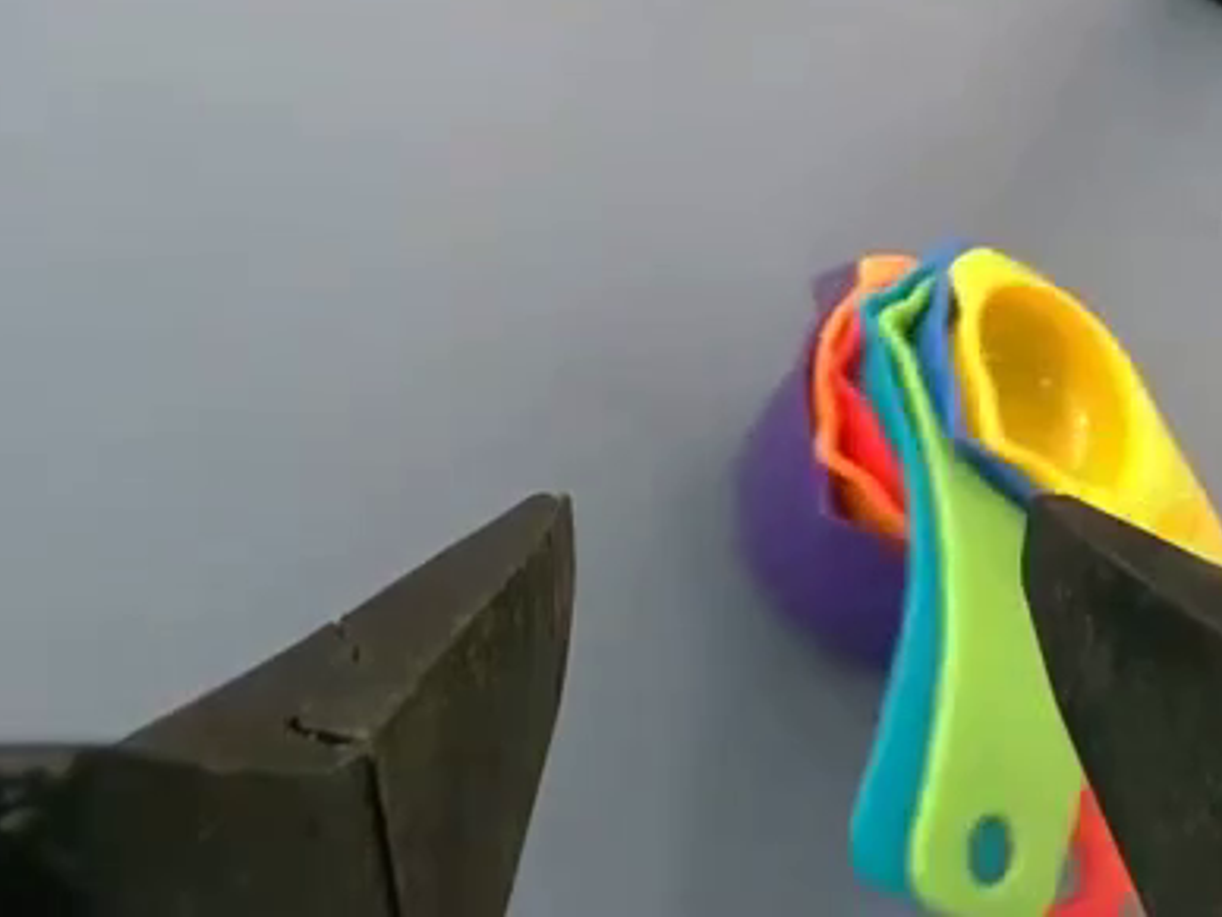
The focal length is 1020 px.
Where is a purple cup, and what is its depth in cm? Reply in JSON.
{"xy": [823, 559], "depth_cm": 22.8}
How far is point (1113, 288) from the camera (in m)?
0.376
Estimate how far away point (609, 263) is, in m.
0.293
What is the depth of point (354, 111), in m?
0.291
